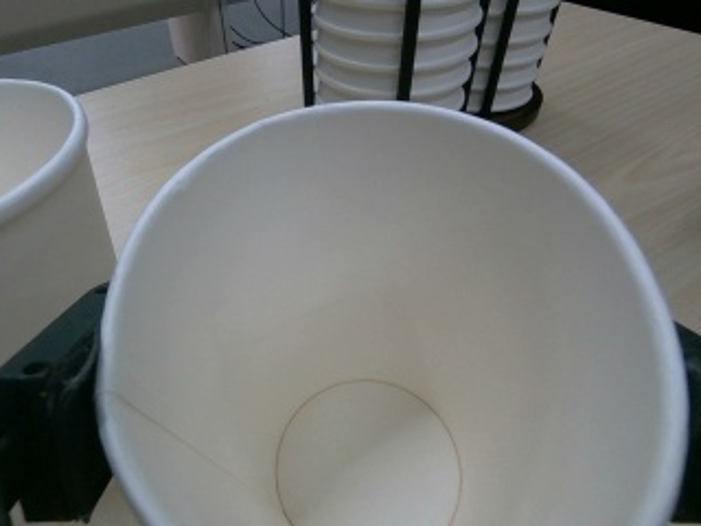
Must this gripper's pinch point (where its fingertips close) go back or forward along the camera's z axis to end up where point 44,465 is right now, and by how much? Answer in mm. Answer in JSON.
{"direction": "back", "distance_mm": 52}

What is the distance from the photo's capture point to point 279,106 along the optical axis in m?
0.349

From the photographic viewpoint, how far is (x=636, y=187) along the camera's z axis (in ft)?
0.935

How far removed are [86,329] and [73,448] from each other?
17mm

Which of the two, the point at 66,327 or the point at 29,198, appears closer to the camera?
the point at 66,327

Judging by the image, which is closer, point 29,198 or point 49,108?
point 29,198

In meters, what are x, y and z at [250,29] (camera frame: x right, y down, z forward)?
(-0.437, -1.018, 2.039)

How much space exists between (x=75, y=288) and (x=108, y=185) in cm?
17.1

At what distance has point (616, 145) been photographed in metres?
0.316

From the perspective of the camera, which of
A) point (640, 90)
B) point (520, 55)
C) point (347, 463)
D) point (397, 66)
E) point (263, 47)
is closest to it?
point (347, 463)

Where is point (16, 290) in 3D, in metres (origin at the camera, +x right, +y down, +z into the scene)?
(-0.085, 0.007, 0.113)

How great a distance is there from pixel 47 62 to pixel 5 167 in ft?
7.137

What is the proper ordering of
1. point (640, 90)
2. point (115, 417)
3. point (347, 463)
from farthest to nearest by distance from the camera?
1. point (640, 90)
2. point (347, 463)
3. point (115, 417)

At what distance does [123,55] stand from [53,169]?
7.299 ft

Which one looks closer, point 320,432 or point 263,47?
point 320,432

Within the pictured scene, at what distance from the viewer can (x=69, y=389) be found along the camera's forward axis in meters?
0.062

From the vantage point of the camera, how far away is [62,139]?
5.68 inches

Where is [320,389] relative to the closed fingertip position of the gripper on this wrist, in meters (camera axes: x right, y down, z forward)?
(-0.010, 0.036, 0.050)

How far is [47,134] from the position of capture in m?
0.148

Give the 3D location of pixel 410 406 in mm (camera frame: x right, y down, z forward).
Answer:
(20, 49, 164)

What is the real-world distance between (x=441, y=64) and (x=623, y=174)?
0.142 meters

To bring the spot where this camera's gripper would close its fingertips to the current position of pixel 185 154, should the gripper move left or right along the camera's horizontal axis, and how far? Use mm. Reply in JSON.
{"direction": "left", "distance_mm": 108}

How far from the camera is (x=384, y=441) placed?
153mm

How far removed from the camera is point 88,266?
13.6 centimetres

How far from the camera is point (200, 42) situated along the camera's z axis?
5.623 ft

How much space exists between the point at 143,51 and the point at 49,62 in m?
0.379

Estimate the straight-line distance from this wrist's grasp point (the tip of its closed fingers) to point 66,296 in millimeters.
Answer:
82
